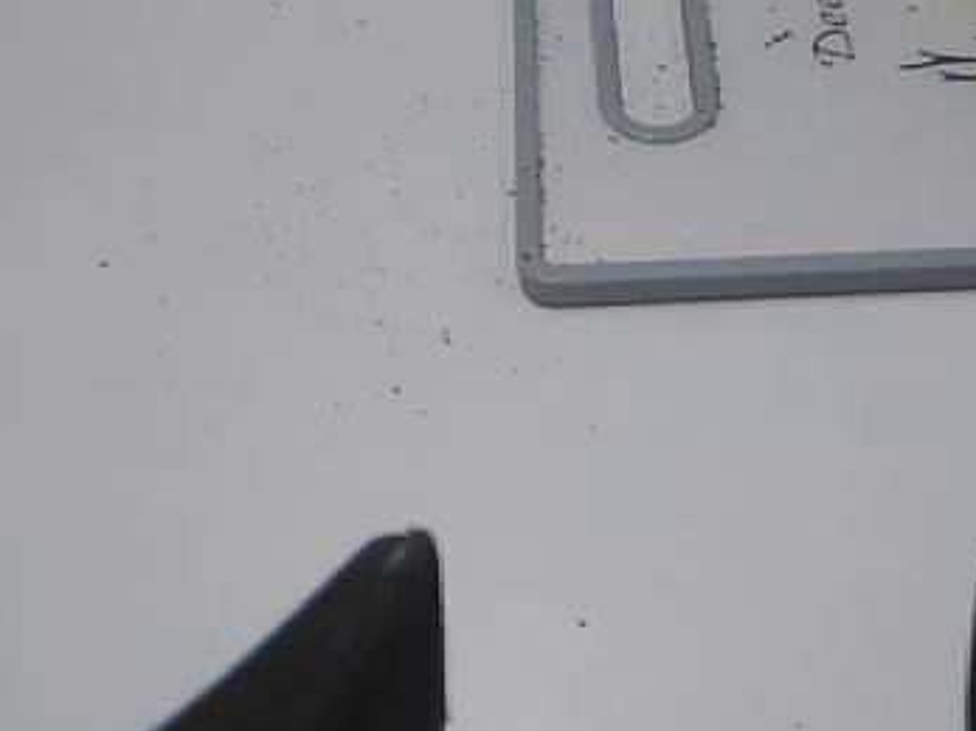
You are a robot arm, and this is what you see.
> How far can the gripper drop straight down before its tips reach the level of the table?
Around 8.5 in
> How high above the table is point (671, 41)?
Around 0.0 in
